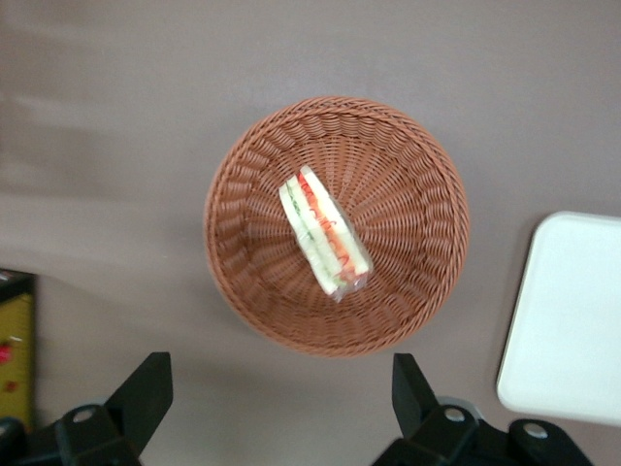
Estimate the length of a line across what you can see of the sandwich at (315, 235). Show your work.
Physical size ≈ 5.2 cm
Opposite edges: (300, 245), (345, 219)
Apparent size = √((345 - 300)² + (245 - 219)²) = 52 px
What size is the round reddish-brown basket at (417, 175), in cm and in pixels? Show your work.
Physical size ≈ 29.0 cm
Opposite edges: (204, 226), (468, 226)
Apparent size = 468 - 204 = 264 px
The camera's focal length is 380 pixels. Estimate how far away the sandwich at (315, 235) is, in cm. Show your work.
Distance from the camera = focal length × physical size / apparent size = 380 × 5.2 / 52 = 38.0 cm
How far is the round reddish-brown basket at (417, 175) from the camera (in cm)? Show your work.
Distance from the camera = focal length × physical size / apparent size = 380 × 29.0 / 264 = 41.7 cm
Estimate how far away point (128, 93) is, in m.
0.45
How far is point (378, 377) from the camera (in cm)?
51.0
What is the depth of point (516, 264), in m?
0.47
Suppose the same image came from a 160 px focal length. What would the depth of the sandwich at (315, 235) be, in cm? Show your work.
Distance from the camera = focal length × physical size / apparent size = 160 × 5.2 / 52 = 16.0 cm
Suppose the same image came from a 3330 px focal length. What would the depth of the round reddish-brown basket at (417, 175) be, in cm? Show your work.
Distance from the camera = focal length × physical size / apparent size = 3330 × 29.0 / 264 = 365.8 cm
